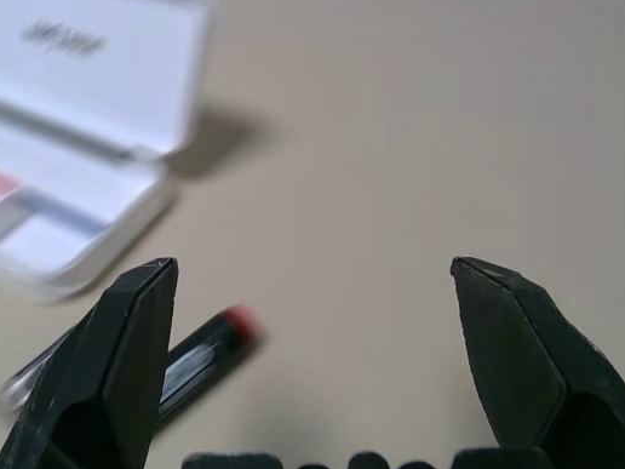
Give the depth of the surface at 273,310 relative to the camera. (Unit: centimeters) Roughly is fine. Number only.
21
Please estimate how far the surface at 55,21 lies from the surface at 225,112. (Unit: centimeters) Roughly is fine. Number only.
11
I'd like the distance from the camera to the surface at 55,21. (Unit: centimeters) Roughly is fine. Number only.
26
